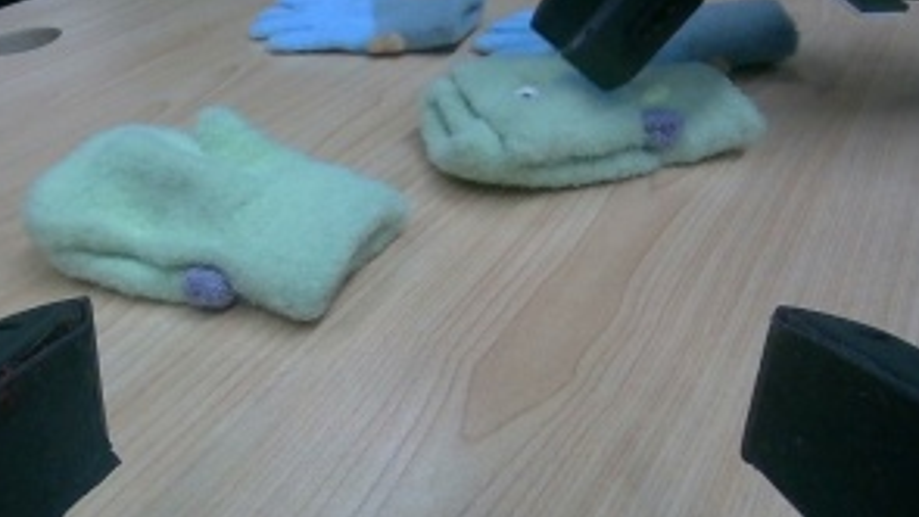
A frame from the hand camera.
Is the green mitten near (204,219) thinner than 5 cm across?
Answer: No
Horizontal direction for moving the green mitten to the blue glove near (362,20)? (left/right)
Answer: Right
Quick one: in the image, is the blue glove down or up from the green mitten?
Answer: Up
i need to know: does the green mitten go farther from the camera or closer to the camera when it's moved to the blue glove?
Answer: Farther
